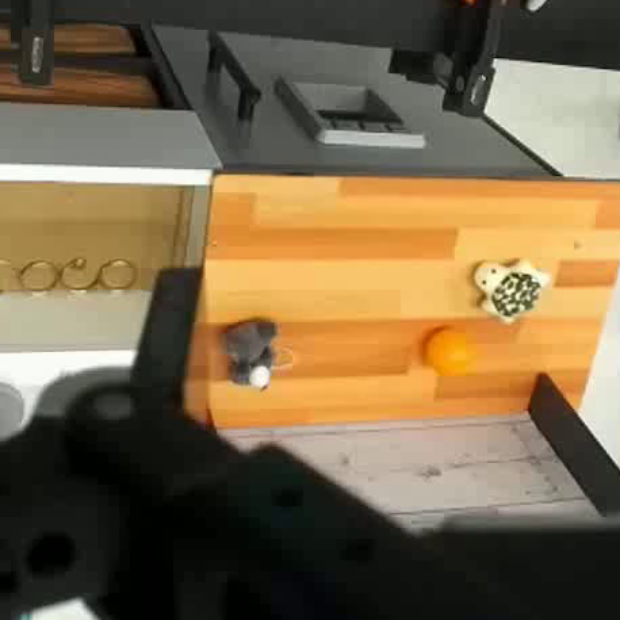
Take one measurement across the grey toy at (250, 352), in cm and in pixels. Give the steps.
Physical span: about 5.9 cm
Edge pixels: (250, 320), (250, 386)
Apparent span = 386 - 320 = 66 px
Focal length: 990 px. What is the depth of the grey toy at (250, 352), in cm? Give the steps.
Depth = focal length * physical span / apparent span = 990 * 5.9 / 66 = 88.5 cm
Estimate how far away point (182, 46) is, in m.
1.192
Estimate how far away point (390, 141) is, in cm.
97.0
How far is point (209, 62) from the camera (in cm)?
111.2
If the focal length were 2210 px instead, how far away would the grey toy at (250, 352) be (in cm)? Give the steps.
Depth = focal length * physical span / apparent span = 2210 * 5.9 / 66 = 197.6 cm
